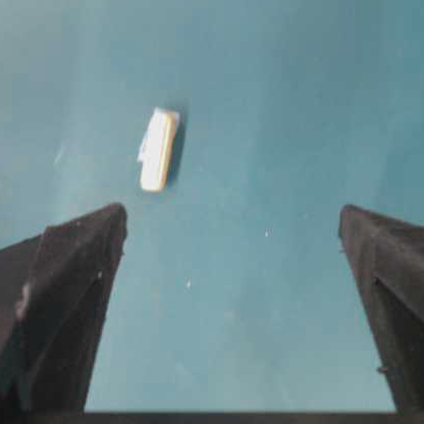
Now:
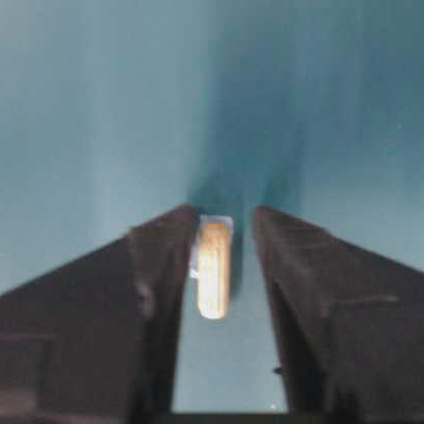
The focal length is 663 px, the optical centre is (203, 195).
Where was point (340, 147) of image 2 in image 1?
[268, 75]
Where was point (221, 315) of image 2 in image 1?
[159, 187]
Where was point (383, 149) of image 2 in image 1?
[300, 81]
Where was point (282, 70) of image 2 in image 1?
[232, 10]
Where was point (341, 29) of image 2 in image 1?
out of view
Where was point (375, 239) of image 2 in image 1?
[287, 152]
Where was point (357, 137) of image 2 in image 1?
[281, 69]
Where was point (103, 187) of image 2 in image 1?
[84, 78]
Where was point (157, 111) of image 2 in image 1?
[135, 26]
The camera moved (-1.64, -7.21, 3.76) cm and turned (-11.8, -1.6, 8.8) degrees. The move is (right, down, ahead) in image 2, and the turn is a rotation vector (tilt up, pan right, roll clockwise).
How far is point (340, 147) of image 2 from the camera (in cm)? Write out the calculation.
In image 1: (268, 75)
Lens distortion: small
Corrected for the turn = (268, 75) rotated by (11.8, 1.6, -8.8) degrees = (260, -85)
Shift in y = -85 - 147 = -232 px
Pixels from centre = -85 - 195 = -280 px
Depth = (focal length * move down - pixels from centre * move ahead) / shift = (663 * (-7.21) - (-280) * 3.76) / (-232) = (-4780.23 - (-1052.8)) / (-232) = -3727.43 / (-232) = 16.1 cm
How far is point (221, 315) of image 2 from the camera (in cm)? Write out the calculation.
In image 1: (159, 187)
Lens distortion: small
Corrected for the turn = (159, 187) rotated by (11.8, 1.6, -8.8) degrees = (165, 54)
Shift in y = 54 - 315 = -261 px
Pixels from centre = 54 - 195 = -141 px
Depth = (focal length * move down - pixels from centre * move ahead) / shift = (663 * (-7.21) - (-141) * 3.76) / (-261) = (-4780.23 - (-530.16)) / (-261) = -4250.07 / (-261) = 16.3 cm
